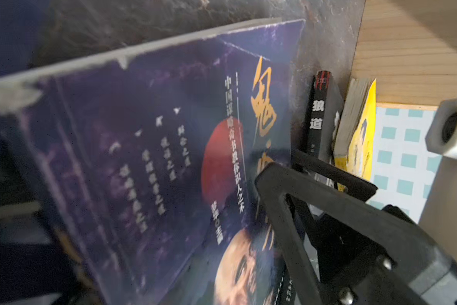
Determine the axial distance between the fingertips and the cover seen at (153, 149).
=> 0.8 centimeters
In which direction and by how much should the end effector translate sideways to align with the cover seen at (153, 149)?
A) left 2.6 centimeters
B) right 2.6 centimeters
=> A)
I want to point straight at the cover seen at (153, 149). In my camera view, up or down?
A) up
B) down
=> A)
